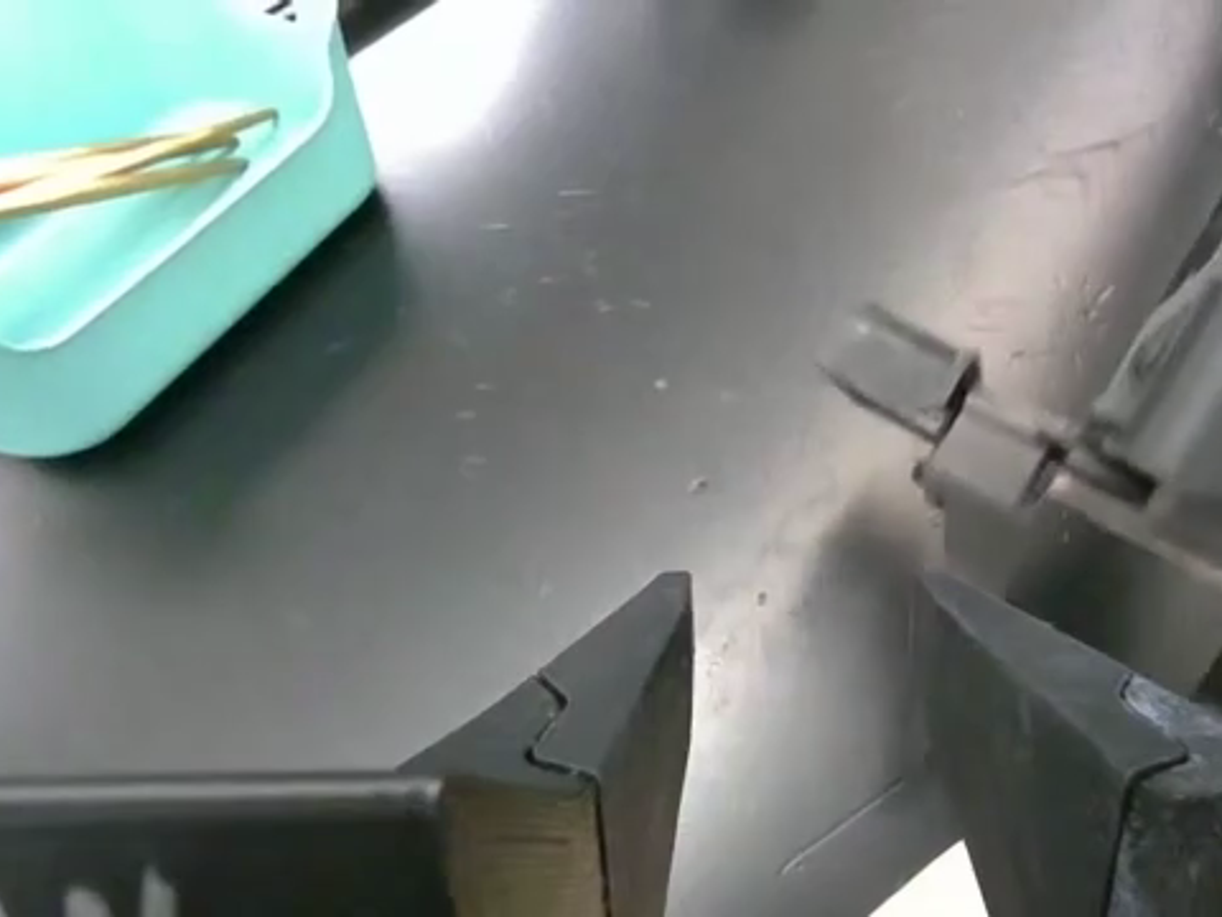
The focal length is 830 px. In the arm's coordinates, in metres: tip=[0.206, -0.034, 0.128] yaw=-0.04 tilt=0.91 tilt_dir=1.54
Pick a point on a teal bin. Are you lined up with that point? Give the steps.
Teal bin: at (21, 317)
Spot straight below the gripper: (772, 800)
Gap right in the image ~ -0.288 m
Gap up in the image ~ 0.177 m
Image right, in the arm's axes = (cos(yaw), sin(yaw)) = (cos(-0.04), sin(-0.04)) = (0.999, -0.040)
Image up, in the arm's axes = (-sin(yaw), cos(yaw)) = (0.040, 0.999)
Move = gap right * image right + gap up * image up = -0.288 * (0.999, -0.040) + 0.177 * (0.040, 0.999) = (-0.281, 0.188) m
Target = tip + move = (0.206, -0.034) + (-0.281, 0.188) = (-0.075, 0.154) m
Length of the move = sqrt((-0.281)**2 + 0.188**2) = 0.338 m
Lined up (within 0.02 m)? 0.338 >= 0.02, so no
